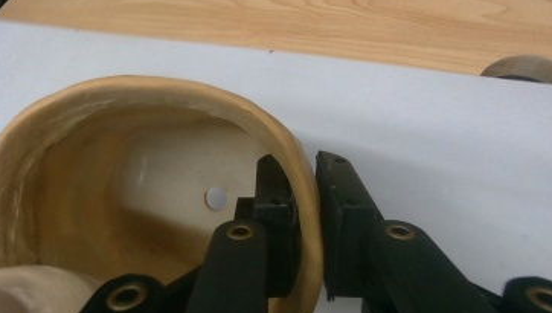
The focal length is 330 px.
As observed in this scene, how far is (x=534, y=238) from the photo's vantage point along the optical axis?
140 millimetres

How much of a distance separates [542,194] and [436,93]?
2.73 inches

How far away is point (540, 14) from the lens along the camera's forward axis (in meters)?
0.220

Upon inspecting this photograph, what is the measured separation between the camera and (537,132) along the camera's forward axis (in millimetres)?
161

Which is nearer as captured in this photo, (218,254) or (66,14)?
(218,254)

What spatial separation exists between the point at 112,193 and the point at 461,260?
155mm

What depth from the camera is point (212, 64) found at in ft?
0.778

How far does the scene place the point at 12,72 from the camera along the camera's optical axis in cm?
29.3

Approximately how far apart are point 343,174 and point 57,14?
41.7 centimetres

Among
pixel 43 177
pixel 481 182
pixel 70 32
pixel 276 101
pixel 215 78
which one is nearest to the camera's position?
pixel 43 177

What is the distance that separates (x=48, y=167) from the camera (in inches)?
4.85

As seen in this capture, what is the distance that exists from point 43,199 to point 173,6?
25.3 centimetres

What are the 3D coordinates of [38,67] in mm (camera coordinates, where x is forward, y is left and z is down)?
(287, 210, -78)

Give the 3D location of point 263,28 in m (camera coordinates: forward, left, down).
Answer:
(0.276, 0.011, -0.106)

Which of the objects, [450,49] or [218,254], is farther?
[450,49]

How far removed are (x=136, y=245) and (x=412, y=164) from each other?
13.9 centimetres

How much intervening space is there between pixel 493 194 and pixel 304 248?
118 millimetres

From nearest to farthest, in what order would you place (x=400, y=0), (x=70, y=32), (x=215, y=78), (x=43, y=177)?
(x=43, y=177) < (x=215, y=78) < (x=400, y=0) < (x=70, y=32)

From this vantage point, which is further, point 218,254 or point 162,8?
point 162,8

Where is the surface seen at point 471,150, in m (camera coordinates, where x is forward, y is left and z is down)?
(0.165, -0.096, -0.003)

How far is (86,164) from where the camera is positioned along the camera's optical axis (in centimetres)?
13.5

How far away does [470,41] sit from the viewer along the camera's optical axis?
0.730 ft

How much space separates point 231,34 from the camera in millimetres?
282
